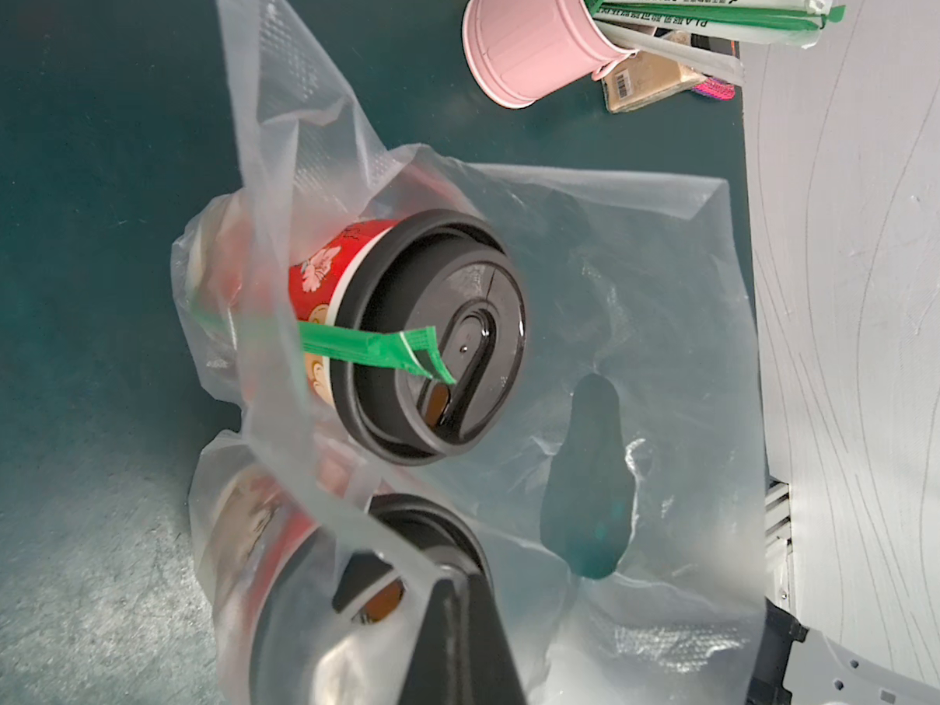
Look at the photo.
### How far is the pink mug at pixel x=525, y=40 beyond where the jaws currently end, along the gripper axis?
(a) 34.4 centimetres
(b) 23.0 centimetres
a

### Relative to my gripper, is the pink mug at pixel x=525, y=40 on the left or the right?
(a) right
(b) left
a

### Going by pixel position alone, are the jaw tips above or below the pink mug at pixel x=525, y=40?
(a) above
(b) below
b

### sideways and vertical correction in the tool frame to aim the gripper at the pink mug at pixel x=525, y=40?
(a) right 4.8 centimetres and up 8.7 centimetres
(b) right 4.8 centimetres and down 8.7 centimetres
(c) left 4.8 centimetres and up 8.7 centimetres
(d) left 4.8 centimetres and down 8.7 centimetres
a

